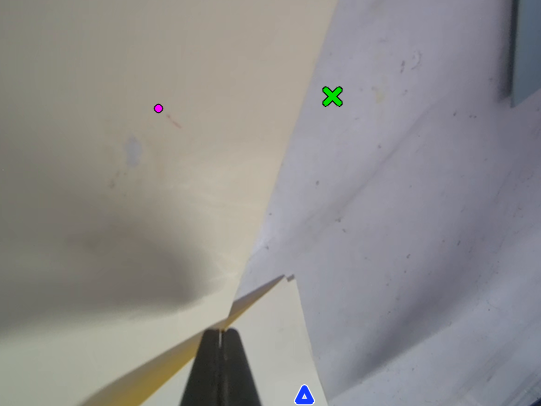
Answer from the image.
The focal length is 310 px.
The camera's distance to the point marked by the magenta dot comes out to 7.2 cm.
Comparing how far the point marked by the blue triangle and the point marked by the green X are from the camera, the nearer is the point marked by the green X.
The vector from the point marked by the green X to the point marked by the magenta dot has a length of 5.4 cm.
